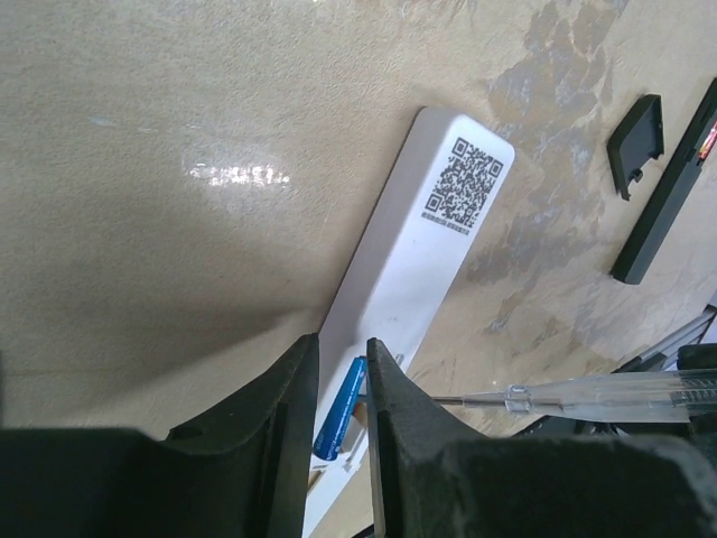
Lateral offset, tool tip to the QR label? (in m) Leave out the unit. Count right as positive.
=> +0.042
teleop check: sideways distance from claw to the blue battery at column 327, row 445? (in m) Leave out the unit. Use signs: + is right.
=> -0.006
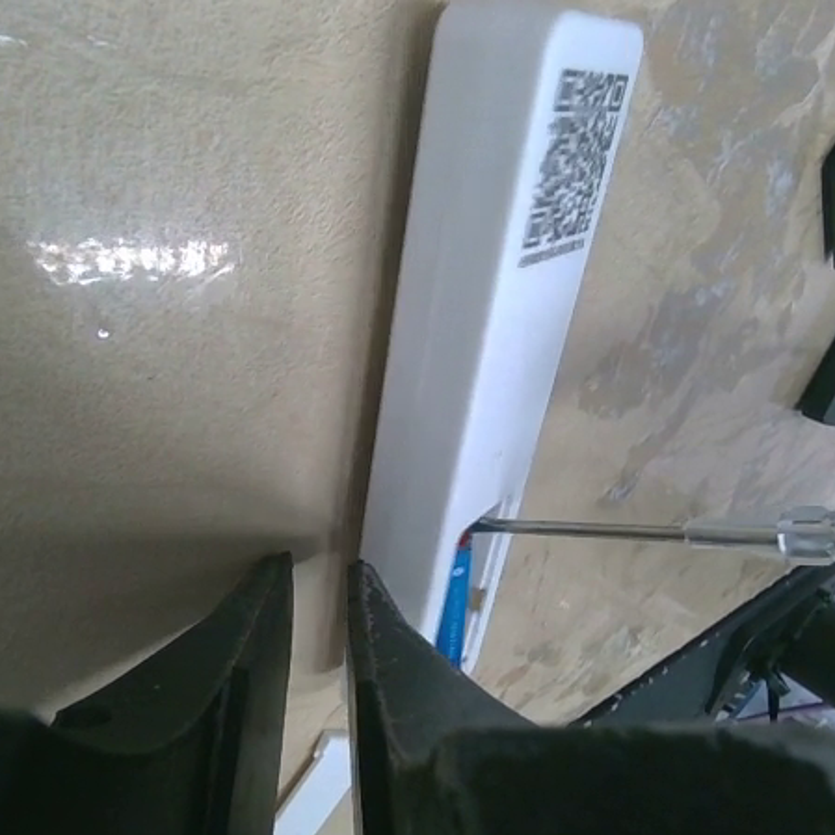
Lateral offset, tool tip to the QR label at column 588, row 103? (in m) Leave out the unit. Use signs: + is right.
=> +0.043
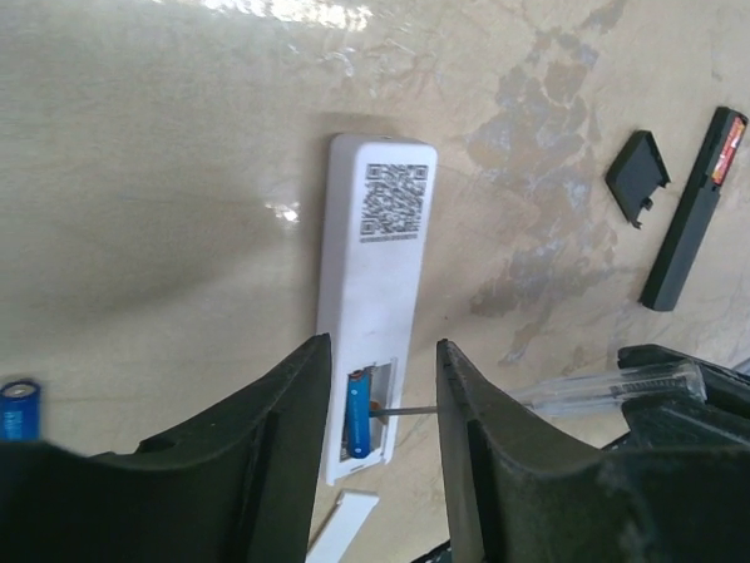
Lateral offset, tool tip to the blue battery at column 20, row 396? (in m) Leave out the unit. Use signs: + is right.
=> -0.105
